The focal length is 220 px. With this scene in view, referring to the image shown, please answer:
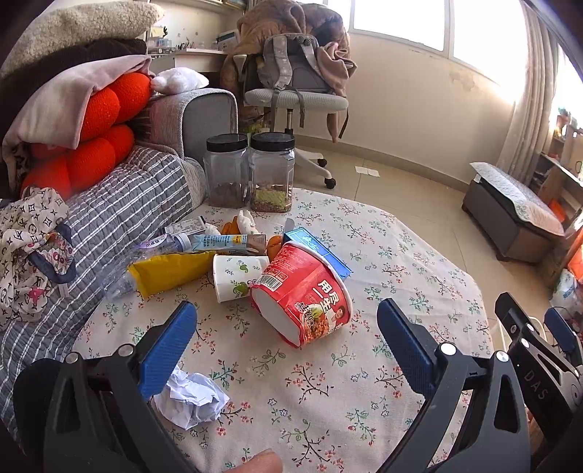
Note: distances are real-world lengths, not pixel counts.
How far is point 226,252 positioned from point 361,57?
176.2 cm

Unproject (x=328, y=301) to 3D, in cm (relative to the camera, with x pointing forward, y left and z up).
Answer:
(25.1, -4.8, -7.0)

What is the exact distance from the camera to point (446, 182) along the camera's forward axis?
4.876 ft

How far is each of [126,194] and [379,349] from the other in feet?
1.58

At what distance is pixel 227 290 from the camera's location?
11.14 inches

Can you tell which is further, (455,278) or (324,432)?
(455,278)

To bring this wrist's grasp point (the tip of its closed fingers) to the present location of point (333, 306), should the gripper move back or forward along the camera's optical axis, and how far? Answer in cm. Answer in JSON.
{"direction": "forward", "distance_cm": 12.4}

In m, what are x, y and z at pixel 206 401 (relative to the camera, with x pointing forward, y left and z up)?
(0.164, 0.078, -0.154)

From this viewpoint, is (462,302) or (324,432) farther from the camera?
(462,302)

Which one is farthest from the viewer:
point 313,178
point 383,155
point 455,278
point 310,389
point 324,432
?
point 383,155

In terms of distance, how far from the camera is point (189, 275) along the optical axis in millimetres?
315

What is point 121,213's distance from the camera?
0.31 m

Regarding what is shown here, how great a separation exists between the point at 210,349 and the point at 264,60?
124.2 cm

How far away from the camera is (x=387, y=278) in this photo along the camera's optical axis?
36.1 cm

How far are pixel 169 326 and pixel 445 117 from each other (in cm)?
196.2

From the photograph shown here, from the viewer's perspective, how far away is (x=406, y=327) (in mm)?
83

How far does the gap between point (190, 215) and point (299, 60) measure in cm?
96.0

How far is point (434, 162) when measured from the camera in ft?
4.82

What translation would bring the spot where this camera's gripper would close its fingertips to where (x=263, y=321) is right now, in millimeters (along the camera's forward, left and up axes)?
(163, 33, -75)

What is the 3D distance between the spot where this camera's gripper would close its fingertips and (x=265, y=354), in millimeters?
167

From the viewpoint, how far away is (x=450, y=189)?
143.7 centimetres

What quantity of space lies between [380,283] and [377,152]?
1593 mm

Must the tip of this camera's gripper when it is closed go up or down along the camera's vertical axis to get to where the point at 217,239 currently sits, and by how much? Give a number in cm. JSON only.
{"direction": "up", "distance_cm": 3.7}

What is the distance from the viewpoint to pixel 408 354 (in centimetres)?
7.4

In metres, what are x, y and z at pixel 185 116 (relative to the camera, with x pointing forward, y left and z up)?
(0.388, 0.217, 0.265)

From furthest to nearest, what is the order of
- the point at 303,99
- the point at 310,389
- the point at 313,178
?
the point at 313,178 → the point at 303,99 → the point at 310,389

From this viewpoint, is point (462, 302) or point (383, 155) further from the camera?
point (383, 155)
